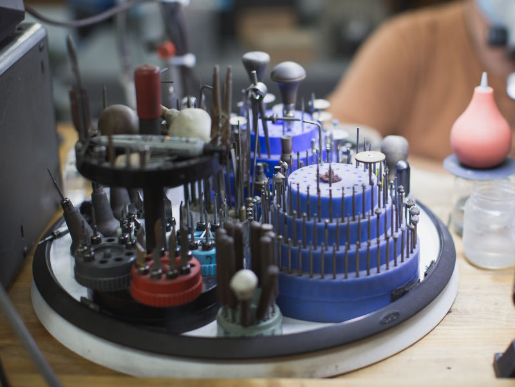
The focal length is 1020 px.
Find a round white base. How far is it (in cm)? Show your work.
Position in the image: (250, 366)
Edge pixels: (63, 344), (436, 324)
Size in pixels = sqrt((436 - 63)^2 + (344 - 324)^2) = 374 px
True size ≈ 29.1 cm
Depth = focal length * true size / size in pixels = 1020 * 29.1 / 374 = 79.4 cm
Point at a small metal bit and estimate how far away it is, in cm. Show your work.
Position in the image: (357, 144)
Edge pixels: (356, 168), (358, 126)
Size in pixels = sqrt((358 - 356)^2 + (168 - 126)^2) = 42 px
True size ≈ 3.7 cm
Depth = focal length * true size / size in pixels = 1020 * 3.7 / 42 = 89.9 cm
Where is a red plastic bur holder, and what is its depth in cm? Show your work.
Position in the image: (167, 285)
Edge pixels: (131, 288), (201, 282)
Size in pixels = sqrt((201 - 131)^2 + (288 - 282)^2) = 70 px
True size ≈ 5.5 cm
Depth = focal length * true size / size in pixels = 1020 * 5.5 / 70 = 80.1 cm
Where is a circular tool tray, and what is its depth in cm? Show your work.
Position in the image: (248, 351)
Edge pixels: (51, 331), (444, 315)
Size in pixels = sqrt((444 - 51)^2 + (331 - 315)^2) = 393 px
True size ≈ 30.8 cm
Depth = focal length * true size / size in pixels = 1020 * 30.8 / 393 = 79.9 cm
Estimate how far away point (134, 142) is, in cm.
77.6
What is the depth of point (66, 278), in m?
0.873
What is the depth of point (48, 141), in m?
1.026
